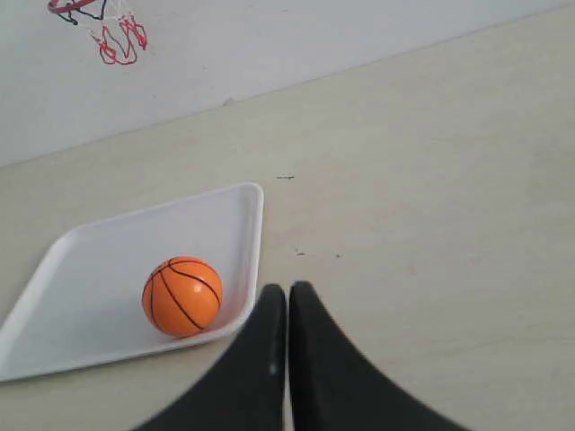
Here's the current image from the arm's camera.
camera to pixel column 235, row 252 distance pls
Answer: Around 16.4 in.
How far apart, point to point, are pixel column 263, row 169 and pixel column 256, row 373?
Answer: Around 17.7 in.
Give me the range from the camera to pixel column 263, row 169.
Answer: Around 20.5 in.
So which is further, pixel column 411, row 224 or pixel column 256, row 373?
Answer: Pixel column 411, row 224.
Along the viewing direction, how far away is pixel column 207, row 152?
Answer: Around 23.8 in.
is pixel column 446, row 184 more distant from the lens than pixel column 422, row 255
True or false?
Answer: True.
Estimate, in the real 3D scene, the distance from pixel column 422, row 255 to pixel column 235, row 252.
Answer: Around 6.7 in.
